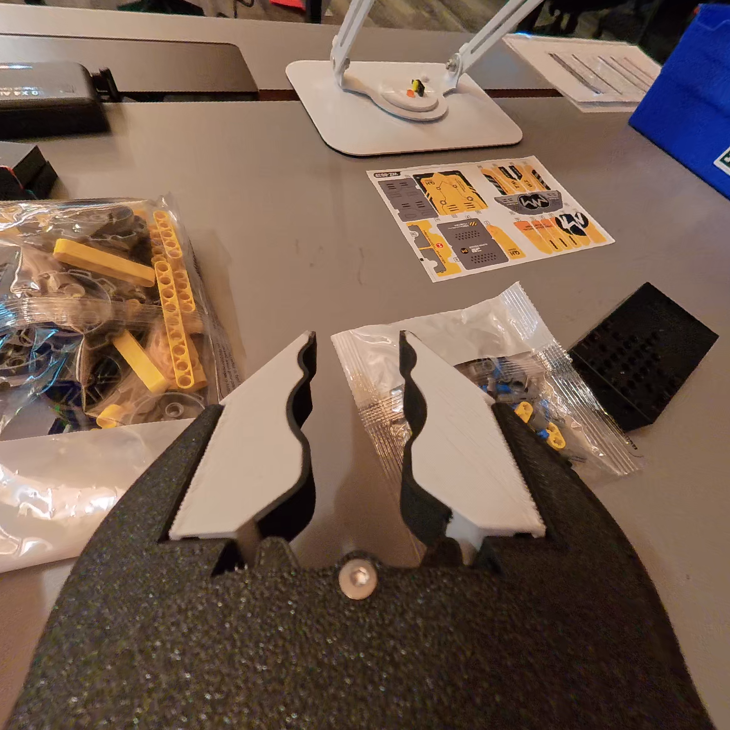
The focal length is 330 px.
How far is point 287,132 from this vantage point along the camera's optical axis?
29.7 cm

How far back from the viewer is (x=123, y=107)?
0.272 metres

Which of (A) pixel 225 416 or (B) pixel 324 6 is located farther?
(B) pixel 324 6

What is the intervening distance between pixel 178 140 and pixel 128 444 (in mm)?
257

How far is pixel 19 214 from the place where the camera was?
147 mm

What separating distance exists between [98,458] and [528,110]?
1.734ft

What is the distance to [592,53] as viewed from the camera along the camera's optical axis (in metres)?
0.538

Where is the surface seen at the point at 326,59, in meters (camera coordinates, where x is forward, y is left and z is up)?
(0.376, 0.045, 0.344)

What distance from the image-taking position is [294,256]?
229 millimetres

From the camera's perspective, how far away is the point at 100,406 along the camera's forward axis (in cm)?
13.5

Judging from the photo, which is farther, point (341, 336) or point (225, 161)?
point (225, 161)

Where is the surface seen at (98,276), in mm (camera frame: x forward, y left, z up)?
(157, 130, 43)

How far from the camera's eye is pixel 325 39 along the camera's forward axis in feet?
1.306

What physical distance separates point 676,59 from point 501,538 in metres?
0.572

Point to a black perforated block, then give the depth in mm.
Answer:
(640, 354), 206 mm

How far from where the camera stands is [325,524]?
0.500 ft

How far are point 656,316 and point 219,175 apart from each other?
32.9 cm

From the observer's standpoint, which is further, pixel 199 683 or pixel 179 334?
pixel 179 334
